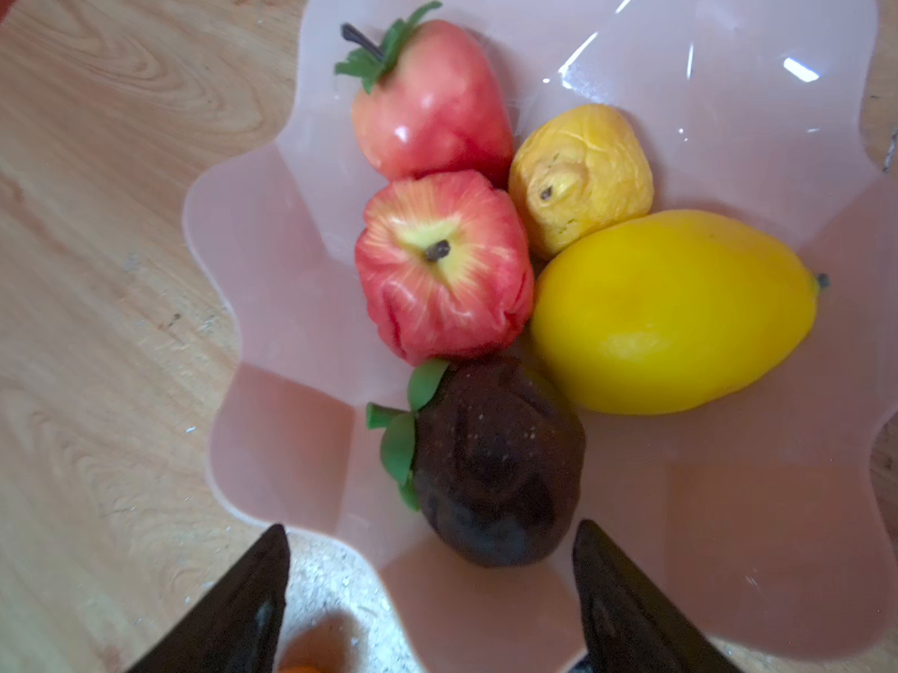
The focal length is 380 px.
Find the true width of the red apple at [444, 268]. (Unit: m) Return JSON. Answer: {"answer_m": 0.059}
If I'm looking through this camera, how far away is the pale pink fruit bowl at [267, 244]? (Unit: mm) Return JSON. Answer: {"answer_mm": 166}
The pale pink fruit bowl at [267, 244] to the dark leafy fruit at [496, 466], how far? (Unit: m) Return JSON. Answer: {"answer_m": 0.130}
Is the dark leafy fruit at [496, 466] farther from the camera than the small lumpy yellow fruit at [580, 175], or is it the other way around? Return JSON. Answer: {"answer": "small lumpy yellow fruit"}
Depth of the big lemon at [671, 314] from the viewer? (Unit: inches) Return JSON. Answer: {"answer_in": 4.3}
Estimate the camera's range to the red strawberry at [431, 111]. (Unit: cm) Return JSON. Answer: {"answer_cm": 13.4}
